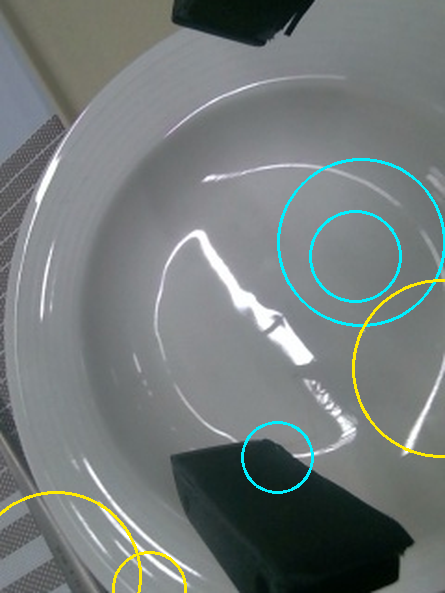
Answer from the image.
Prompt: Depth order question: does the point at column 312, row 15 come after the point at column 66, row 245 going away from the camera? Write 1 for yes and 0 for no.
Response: 0

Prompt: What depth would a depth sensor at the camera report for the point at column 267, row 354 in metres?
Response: 0.152 metres.

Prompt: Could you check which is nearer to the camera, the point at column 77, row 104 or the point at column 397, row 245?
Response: The point at column 397, row 245.

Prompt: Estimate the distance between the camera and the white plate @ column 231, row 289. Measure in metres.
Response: 0.158 metres.

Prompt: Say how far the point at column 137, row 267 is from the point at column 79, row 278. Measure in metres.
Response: 0.024 metres.

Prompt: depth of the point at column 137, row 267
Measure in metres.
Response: 0.166 metres.

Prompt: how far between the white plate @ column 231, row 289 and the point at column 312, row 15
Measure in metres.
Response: 0.100 metres.

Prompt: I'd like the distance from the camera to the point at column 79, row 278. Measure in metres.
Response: 0.158 metres.

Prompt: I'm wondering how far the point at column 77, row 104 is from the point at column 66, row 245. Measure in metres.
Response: 0.086 metres.

